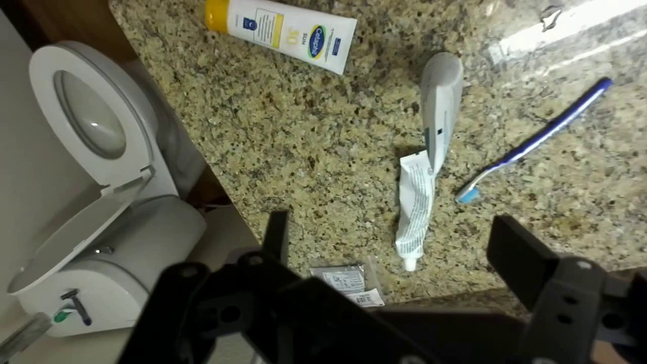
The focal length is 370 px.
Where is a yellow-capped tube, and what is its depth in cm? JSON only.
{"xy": [290, 33], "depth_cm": 39.9}
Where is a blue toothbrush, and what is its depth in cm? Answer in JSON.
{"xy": [536, 139], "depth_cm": 38.6}
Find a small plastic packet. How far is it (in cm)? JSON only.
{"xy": [349, 280], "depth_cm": 55.8}
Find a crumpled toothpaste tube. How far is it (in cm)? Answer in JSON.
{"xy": [416, 207], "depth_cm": 44.2}
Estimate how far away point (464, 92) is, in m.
0.392
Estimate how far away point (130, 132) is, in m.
1.121
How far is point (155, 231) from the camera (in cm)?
103.0
